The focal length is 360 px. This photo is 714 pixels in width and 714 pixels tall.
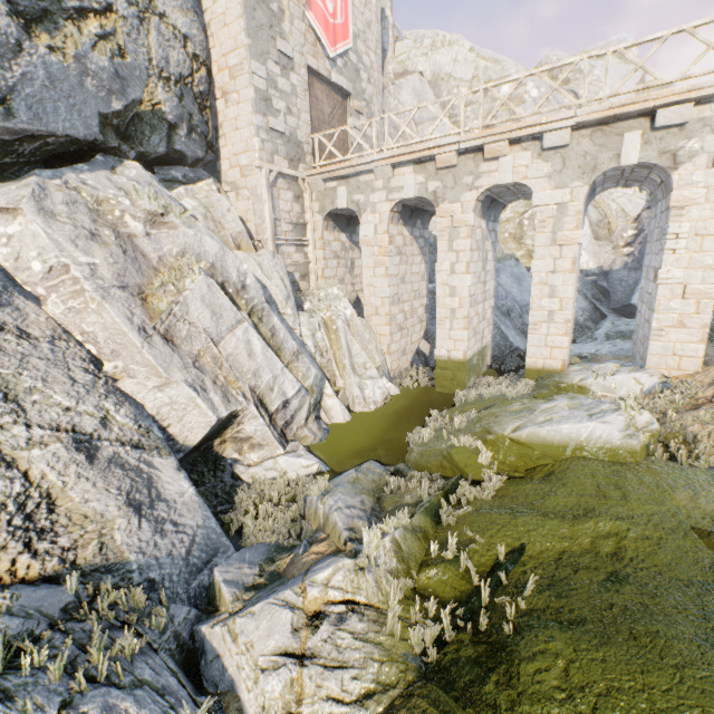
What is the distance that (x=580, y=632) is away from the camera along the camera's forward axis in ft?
12.2

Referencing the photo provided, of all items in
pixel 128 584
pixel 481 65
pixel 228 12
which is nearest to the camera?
pixel 128 584

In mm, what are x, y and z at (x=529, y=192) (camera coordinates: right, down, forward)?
(5847, -5582, 12109)

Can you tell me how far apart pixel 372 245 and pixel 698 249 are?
9.23 meters

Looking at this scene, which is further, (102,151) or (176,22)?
(176,22)

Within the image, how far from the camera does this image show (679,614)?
12.3 feet

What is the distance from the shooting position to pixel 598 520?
5199 mm

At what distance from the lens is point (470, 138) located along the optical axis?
1058 cm

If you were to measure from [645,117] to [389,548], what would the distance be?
11.4m

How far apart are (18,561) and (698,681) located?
24.3 ft

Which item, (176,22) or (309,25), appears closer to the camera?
(176,22)

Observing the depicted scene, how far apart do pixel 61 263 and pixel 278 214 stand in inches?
307

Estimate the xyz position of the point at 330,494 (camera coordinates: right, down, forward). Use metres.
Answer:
(-0.51, 2.67, 6.93)

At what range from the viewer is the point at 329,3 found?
14055 mm

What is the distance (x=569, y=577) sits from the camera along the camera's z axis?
458cm

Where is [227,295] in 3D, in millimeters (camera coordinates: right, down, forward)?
(-3359, -1600, 9227)

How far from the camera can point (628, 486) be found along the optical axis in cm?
570

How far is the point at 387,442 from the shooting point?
397 inches

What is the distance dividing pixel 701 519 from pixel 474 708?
423 cm

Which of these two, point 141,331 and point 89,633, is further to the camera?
point 141,331

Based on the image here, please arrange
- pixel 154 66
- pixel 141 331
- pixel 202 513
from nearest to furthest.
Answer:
pixel 202 513 → pixel 141 331 → pixel 154 66

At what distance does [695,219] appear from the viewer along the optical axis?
28.3 feet

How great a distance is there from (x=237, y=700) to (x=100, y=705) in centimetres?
140
